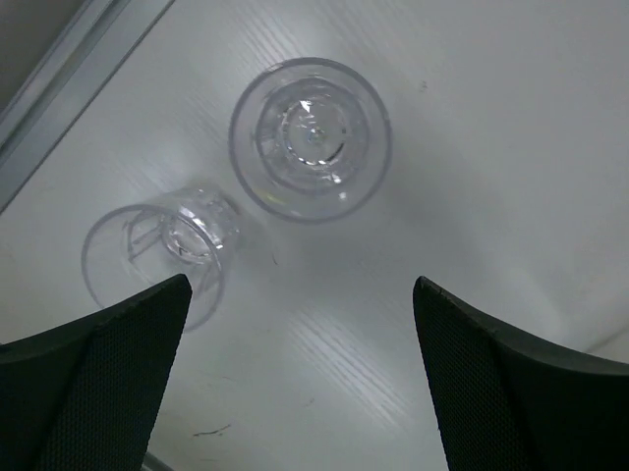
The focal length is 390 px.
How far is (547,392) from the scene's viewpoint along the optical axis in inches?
2.43

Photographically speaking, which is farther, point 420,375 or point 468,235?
point 420,375

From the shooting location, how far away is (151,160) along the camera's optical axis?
0.955 ft

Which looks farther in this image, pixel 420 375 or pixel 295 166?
pixel 420 375

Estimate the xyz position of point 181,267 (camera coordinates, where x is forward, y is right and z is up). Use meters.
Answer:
(0.319, -0.110, -0.023)

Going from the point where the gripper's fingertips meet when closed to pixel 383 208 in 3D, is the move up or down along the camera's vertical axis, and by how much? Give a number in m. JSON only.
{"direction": "up", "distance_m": 0.040}

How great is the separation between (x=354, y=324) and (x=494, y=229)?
137 millimetres

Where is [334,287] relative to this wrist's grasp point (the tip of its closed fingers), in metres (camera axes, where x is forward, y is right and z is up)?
(0.171, 0.023, -0.024)

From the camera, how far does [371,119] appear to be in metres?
0.275

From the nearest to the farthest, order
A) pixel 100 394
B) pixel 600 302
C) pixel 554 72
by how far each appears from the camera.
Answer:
pixel 100 394, pixel 554 72, pixel 600 302

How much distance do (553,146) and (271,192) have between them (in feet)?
0.689

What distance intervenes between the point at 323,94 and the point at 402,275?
153mm

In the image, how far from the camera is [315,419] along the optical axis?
1.202 feet

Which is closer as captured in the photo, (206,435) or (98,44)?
(98,44)

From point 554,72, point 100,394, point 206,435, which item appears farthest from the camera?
point 206,435

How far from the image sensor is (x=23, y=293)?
1.093 ft

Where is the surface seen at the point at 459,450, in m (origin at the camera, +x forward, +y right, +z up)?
(0.099, 0.038, -0.055)

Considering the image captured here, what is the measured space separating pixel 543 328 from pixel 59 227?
41.4 cm

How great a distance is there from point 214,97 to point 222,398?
0.267 meters

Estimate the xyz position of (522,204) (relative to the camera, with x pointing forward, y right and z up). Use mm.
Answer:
(293, 159, 26)

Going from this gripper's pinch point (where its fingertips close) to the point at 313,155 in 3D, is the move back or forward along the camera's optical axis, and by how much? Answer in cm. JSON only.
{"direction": "forward", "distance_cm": 13.6}

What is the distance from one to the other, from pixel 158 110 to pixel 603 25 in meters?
0.309

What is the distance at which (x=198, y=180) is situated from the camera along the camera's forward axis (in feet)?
0.965

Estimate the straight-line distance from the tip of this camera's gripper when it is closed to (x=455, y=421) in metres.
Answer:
0.072

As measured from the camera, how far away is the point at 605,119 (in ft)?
0.888

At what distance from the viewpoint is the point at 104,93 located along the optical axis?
10.91 inches

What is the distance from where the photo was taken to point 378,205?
297mm
